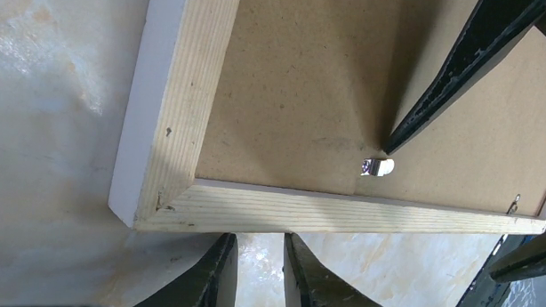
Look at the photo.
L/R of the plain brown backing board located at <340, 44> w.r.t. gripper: right
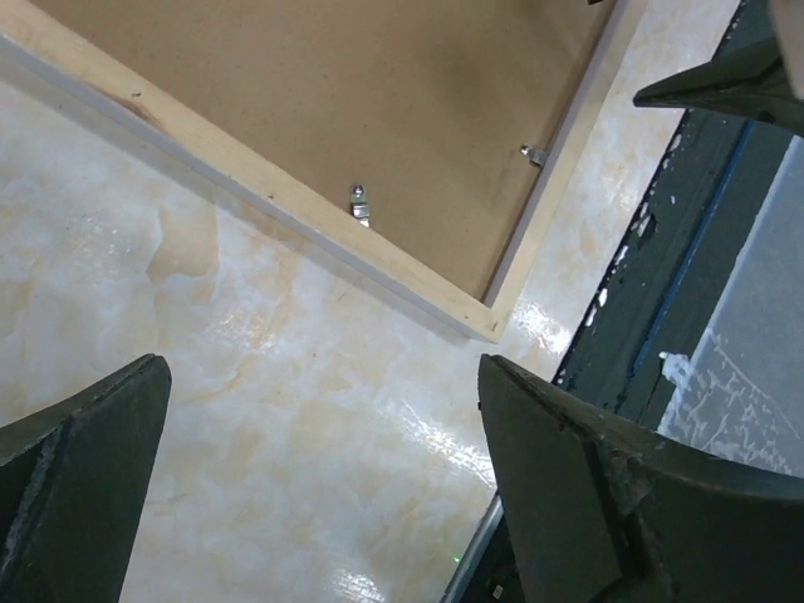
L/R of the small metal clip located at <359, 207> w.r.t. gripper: right
